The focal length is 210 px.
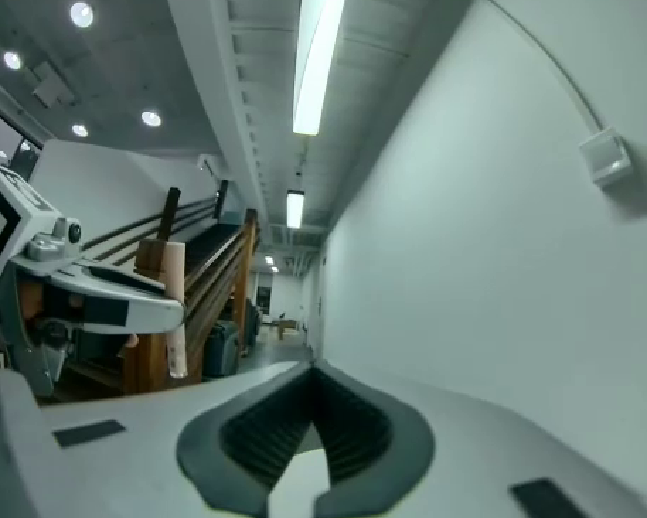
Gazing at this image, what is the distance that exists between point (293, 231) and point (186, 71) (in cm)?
298.6

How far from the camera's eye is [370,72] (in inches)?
47.26

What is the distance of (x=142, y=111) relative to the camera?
6.265 feet

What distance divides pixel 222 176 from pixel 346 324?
15.298 feet

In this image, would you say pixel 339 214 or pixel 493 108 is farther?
pixel 339 214

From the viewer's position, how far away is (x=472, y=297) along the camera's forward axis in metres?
0.593

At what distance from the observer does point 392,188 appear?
4.142 feet

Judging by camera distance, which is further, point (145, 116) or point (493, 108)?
point (145, 116)

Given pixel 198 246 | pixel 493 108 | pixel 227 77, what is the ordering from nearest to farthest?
pixel 493 108
pixel 227 77
pixel 198 246

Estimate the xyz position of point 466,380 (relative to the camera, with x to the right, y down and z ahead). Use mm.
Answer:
(446, 377, 548)

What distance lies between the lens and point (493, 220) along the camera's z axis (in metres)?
0.528

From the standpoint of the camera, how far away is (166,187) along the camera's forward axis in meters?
2.885

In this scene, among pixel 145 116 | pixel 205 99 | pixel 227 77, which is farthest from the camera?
pixel 145 116

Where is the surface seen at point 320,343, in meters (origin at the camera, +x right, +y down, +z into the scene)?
(-0.041, 1.355, 3.311)

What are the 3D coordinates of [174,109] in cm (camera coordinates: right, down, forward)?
(-185.2, -187.3, 200.5)

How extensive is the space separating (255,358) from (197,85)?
3600 millimetres

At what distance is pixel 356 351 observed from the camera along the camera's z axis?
64.39 inches

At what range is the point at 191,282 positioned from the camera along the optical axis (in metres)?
1.389

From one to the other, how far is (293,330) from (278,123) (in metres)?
4.217

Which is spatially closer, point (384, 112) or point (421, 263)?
point (421, 263)

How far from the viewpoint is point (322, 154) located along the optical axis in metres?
2.163

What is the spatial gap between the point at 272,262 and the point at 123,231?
110.94 inches

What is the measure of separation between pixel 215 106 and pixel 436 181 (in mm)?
1579
